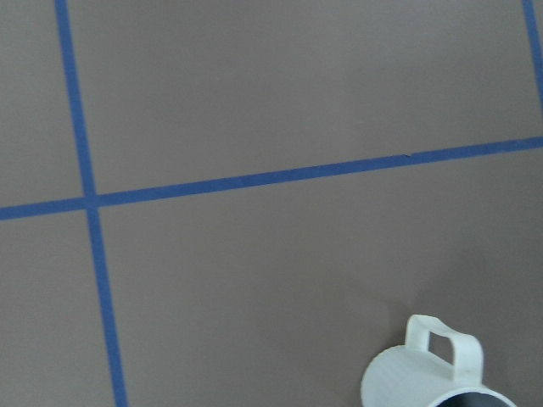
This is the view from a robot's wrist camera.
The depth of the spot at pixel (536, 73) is 0.355 metres.
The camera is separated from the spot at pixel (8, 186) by 0.328 metres.
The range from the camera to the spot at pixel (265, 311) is 0.333 metres.
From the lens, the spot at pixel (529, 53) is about 0.356 metres away.
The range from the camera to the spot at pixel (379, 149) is 0.345 metres.
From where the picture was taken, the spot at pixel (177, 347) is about 0.328 metres away.
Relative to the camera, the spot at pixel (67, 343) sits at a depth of 0.324 metres.
